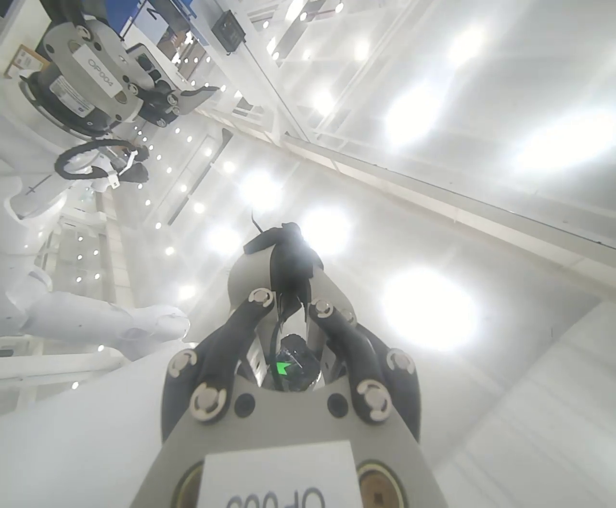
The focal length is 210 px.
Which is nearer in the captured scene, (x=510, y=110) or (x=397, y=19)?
(x=510, y=110)

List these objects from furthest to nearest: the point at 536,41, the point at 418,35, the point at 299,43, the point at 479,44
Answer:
the point at 299,43
the point at 418,35
the point at 479,44
the point at 536,41

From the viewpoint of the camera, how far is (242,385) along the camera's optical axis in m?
0.07

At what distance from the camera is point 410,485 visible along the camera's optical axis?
4.8cm

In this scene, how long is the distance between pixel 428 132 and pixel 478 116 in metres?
0.63

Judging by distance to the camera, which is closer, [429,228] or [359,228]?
[429,228]

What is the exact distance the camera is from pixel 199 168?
5.86m

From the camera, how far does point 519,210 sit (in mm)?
2916

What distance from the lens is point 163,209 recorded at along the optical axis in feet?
19.22

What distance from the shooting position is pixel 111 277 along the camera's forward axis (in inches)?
196.11

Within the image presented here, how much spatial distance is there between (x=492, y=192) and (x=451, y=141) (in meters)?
1.00

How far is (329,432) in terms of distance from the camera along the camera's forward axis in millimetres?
56

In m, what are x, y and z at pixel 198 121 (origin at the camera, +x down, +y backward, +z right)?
(-3.665, -6.011, -2.737)

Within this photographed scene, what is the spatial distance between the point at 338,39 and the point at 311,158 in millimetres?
2654

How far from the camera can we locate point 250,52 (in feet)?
14.78

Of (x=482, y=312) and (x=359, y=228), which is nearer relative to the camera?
(x=482, y=312)

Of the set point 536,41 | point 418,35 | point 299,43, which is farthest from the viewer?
point 299,43

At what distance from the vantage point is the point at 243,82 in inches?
195.37

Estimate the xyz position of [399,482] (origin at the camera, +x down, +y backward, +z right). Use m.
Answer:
(0.052, -0.049, 0.023)

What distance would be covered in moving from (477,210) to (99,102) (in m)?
4.15

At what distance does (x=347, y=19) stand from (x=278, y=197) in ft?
13.47

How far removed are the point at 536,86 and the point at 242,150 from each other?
5.43 metres

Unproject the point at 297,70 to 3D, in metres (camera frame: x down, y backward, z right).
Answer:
(-4.496, -5.307, 0.035)
